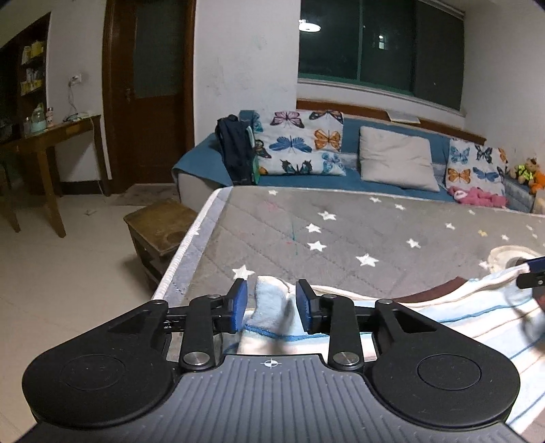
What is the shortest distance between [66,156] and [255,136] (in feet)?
6.417

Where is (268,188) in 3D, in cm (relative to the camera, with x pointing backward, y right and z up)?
(-49.4, -0.5, 7.1)

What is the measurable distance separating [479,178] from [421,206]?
172.2 cm

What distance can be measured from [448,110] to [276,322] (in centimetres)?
313.1

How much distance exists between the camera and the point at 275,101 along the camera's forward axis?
5.670ft

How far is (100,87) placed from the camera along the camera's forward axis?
1.588m

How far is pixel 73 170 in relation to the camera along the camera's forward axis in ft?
6.366

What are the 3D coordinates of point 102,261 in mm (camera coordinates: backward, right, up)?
(-1268, -1005, -213)

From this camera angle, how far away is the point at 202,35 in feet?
4.795

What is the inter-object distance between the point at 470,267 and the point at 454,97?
305.8cm

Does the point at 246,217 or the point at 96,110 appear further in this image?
the point at 96,110

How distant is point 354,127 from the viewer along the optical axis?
1622 mm

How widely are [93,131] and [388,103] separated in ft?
9.080

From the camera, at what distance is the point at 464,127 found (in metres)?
2.175

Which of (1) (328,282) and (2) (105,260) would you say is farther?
(2) (105,260)

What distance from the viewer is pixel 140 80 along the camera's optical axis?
1.806 meters

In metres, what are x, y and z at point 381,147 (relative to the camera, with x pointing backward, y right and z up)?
(-1.580, 0.756, 0.539)

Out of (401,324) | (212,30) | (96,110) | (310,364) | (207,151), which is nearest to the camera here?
(310,364)

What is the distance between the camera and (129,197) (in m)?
2.004

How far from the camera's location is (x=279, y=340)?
6.54 inches

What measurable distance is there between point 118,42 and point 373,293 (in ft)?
8.233

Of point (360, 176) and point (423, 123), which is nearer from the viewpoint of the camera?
point (360, 176)

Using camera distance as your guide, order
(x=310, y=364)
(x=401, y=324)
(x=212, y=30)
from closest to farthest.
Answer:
(x=310, y=364)
(x=401, y=324)
(x=212, y=30)
